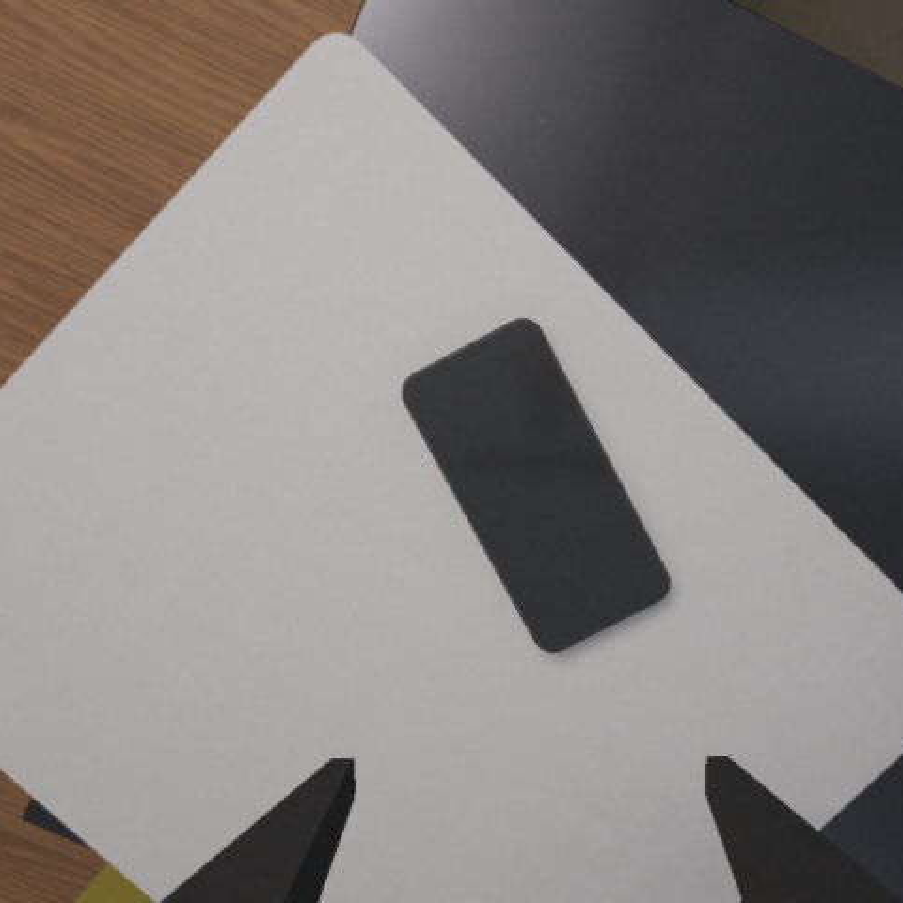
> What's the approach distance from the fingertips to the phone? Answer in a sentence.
The phone is 8.9 inches ahead.
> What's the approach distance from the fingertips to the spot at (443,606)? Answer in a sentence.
The spot at (443,606) is 9.2 inches ahead.
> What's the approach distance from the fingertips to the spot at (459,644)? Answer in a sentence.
The spot at (459,644) is 9.2 inches ahead.
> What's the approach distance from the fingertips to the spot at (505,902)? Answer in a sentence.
The spot at (505,902) is 9.0 inches ahead.
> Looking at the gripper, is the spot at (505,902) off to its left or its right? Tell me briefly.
The spot at (505,902)? left.
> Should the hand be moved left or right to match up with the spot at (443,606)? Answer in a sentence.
The answer is left.
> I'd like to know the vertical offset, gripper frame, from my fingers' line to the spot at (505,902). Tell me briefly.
A correction of 8.4 inches down.
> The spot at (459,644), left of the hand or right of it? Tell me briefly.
Left, as far as I can tell.
